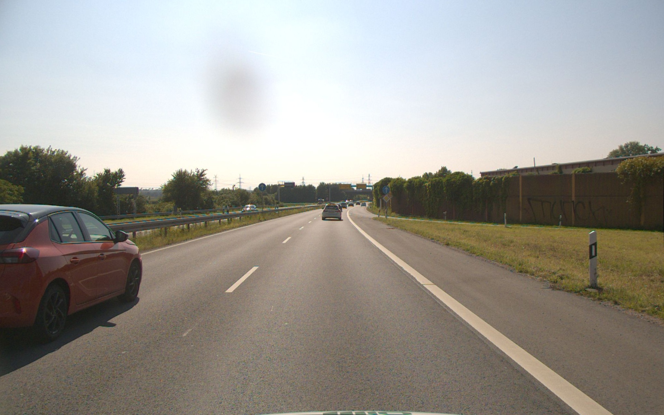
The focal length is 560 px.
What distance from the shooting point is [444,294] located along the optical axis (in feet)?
31.4

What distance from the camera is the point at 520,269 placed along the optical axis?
43.5ft

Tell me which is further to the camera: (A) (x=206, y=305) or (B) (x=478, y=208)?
(B) (x=478, y=208)

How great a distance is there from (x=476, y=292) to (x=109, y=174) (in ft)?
238

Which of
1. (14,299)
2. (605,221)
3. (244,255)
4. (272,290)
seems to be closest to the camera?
(14,299)

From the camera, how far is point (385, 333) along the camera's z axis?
6.71 m

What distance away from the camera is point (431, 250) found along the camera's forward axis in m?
18.8

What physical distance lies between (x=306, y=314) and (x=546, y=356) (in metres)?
3.31

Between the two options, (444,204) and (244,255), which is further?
(444,204)

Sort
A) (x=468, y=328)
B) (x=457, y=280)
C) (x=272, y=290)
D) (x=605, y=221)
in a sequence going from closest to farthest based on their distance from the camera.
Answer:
(x=468, y=328) → (x=272, y=290) → (x=457, y=280) → (x=605, y=221)

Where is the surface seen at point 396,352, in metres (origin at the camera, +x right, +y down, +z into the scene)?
(0.63, 1.50, 5.93)

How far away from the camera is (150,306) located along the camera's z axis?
8070 millimetres

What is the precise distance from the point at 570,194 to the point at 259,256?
4141cm

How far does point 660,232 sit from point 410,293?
32301 mm

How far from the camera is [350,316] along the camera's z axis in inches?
297

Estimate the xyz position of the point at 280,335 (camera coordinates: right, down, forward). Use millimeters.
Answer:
(-658, 1455, 6466)

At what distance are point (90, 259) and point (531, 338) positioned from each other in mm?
5390

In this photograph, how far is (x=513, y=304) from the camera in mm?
8715

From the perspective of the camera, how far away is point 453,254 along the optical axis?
57.0 ft

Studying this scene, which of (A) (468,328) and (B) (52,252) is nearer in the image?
(B) (52,252)

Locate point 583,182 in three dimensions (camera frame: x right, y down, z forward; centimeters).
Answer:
(2169, -180, 4922)

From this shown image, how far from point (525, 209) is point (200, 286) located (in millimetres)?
49208

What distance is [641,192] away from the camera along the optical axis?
45018mm
